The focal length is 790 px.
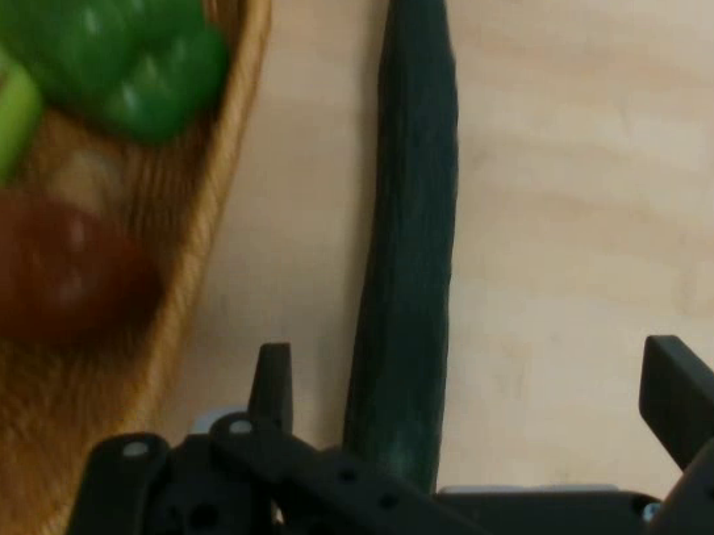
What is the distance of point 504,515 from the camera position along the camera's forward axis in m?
0.113

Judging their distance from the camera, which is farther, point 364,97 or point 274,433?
point 364,97

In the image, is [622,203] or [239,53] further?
[622,203]

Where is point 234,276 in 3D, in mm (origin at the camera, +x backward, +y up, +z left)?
(-338, -4, 52)

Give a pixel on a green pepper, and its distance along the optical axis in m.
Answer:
(117,44), 0.300 m

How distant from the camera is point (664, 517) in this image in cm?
10.4

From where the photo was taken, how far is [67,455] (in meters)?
0.306

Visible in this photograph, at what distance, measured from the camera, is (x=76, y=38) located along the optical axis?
29.4 cm

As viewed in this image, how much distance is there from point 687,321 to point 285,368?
249mm

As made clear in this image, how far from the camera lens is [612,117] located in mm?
379

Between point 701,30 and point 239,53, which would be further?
point 701,30

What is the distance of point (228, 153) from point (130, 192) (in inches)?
2.81

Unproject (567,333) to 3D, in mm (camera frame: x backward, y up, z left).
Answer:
(-350, -29, -92)

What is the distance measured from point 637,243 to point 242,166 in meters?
0.181

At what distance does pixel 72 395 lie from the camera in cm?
31.4

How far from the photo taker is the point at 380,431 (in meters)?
0.304

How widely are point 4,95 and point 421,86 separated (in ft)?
0.559

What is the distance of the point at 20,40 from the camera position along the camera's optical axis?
30.6 centimetres
